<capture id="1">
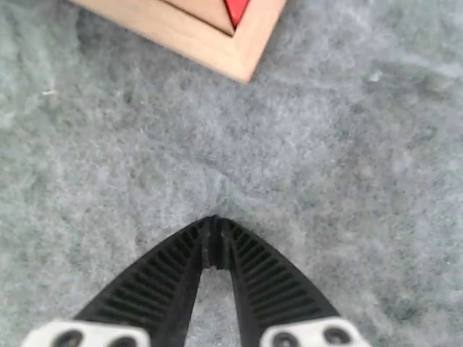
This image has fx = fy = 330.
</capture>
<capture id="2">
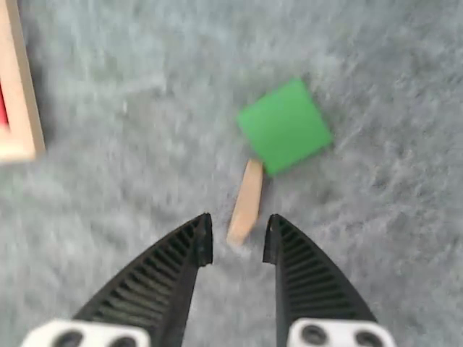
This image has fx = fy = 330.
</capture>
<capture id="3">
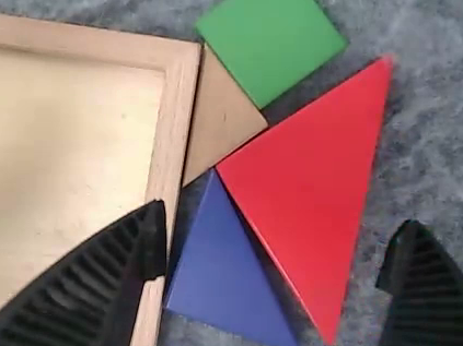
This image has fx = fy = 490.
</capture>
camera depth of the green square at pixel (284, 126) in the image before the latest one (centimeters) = 16.0
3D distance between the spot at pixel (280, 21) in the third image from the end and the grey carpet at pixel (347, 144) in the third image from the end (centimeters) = 4.8
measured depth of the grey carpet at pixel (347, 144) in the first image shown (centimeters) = 11.8
